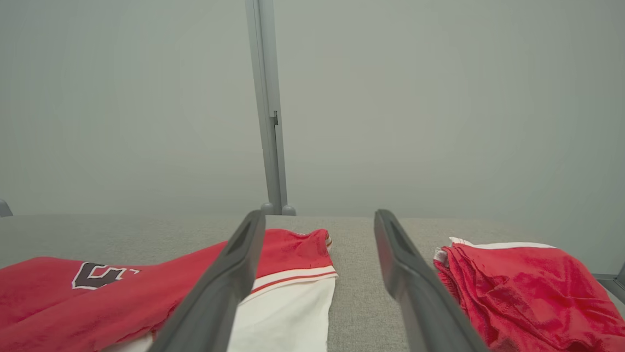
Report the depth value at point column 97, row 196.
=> About 858 mm from the camera.
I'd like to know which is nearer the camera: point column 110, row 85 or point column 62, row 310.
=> Point column 62, row 310 is nearer.
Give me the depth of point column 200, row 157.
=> It's 773 mm away.
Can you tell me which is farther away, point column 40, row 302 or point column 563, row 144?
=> Point column 563, row 144 is further away.
